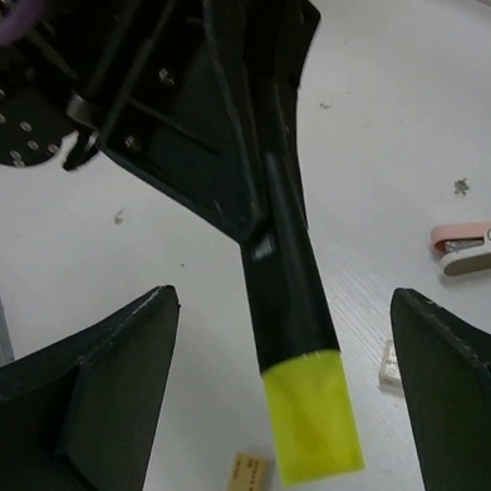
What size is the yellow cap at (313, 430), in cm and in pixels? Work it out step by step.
Real span ≈ 3.1 cm
Edge pixels: (297, 357), (324, 478)
Span in pixels = √((324 - 297)² + (478 - 357)²) = 124 px
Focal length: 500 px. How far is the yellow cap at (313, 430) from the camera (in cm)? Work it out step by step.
Depth = focal length · real span / span in pixels = 500 · 3.1 / 124 = 12.5 cm
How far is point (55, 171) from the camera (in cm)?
60.8
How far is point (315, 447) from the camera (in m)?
0.127
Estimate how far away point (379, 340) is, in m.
0.392
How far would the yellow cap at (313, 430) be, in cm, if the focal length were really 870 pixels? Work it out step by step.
Depth = focal length · real span / span in pixels = 870 · 3.1 / 124 = 21.8 cm
